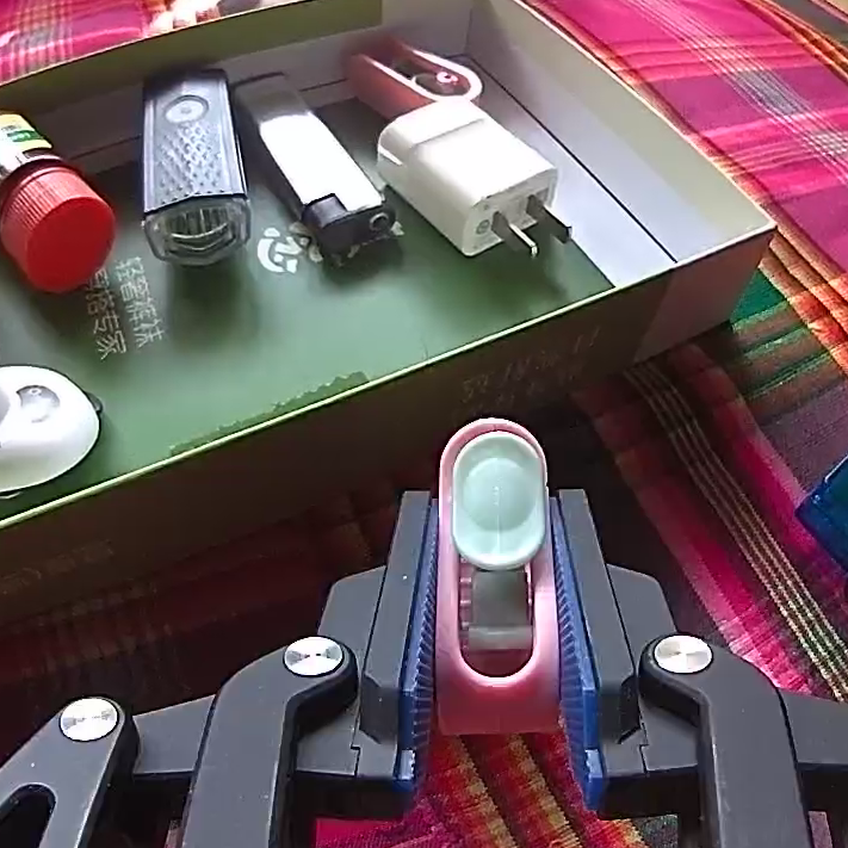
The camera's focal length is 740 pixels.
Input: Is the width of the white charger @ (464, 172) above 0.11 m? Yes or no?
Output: no
